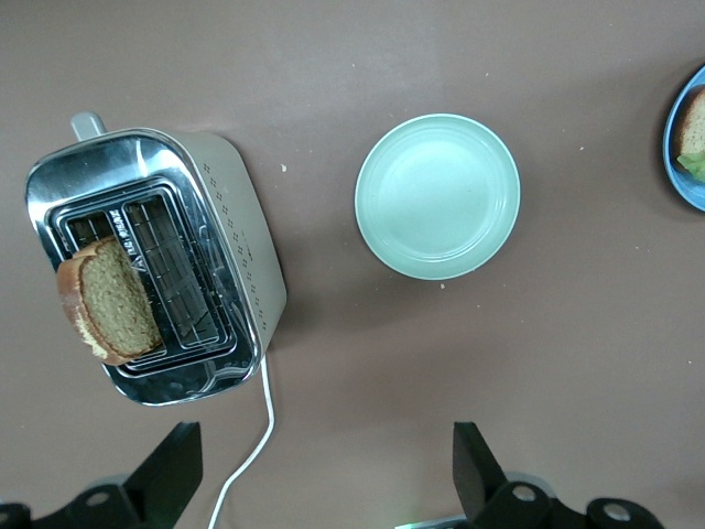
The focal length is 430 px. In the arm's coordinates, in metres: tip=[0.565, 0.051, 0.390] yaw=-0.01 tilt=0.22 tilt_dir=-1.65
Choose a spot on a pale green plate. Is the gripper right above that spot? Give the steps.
Pale green plate: at (436, 193)
Spot straight below the gripper: (351, 222)
Error right in the picture ≈ 0.106 m
Error up in the picture ≈ 0.035 m
Picture right, in the arm's axes = (cos(yaw), sin(yaw)) = (cos(-0.01), sin(-0.01)) = (1.000, -0.010)
Picture up, in the arm's axes = (-sin(yaw), cos(yaw)) = (0.010, 1.000)
Move = error right × picture right + error up × picture up = 0.106 × (1.000, -0.010) + 0.035 × (0.010, 1.000) = (0.106, 0.034) m
New position = tip + move = (0.565, 0.051) + (0.106, 0.034) = (0.671, 0.085) m
Length of the move = √(0.106² + 0.034²) = 0.111 m
Lined up (within 0.02 m)? 0.111 ≥ 0.02, so no
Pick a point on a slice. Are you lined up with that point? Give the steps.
Slice: at (101, 291)
Spot straight below the gripper: (351, 222)
Error right in the picture ≈ -0.203 m
Error up in the picture ≈ -0.011 m
Picture right, in the arm's axes = (cos(yaw), sin(yaw)) = (cos(-0.01), sin(-0.01)) = (1.000, -0.010)
Picture up, in the arm's axes = (-sin(yaw), cos(yaw)) = (0.010, 1.000)
Move = error right × picture right + error up × picture up = -0.203 × (1.000, -0.010) + (-0.011) × (0.010, 1.000) = (-0.203, -0.009) m
New position = tip + move = (0.565, 0.051) + (-0.203, -0.009) = (0.362, 0.042) m
Length of the move = √((-0.203)² + (-0.009)²) = 0.203 m
Lined up (within 0.02 m)? 0.203 ≥ 0.02, so no
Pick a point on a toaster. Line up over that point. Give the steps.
Toaster: at (174, 197)
Spot straight below the gripper: (351, 222)
Error right in the picture ≈ -0.141 m
Error up in the picture ≈ 0.062 m
Picture right, in the arm's axes = (cos(yaw), sin(yaw)) = (cos(-0.01), sin(-0.01)) = (1.000, -0.010)
Picture up, in the arm's axes = (-sin(yaw), cos(yaw)) = (0.010, 1.000)
Move = error right × picture right + error up × picture up = -0.141 × (1.000, -0.010) + 0.062 × (0.010, 1.000) = (-0.140, 0.063) m
New position = tip + move = (0.565, 0.051) + (-0.140, 0.063) = (0.425, 0.114) m
Length of the move = √((-0.140)² + 0.063²) = 0.154 m
Lined up before moving (within 0.02 m)? 0.154 ≥ 0.02, so no
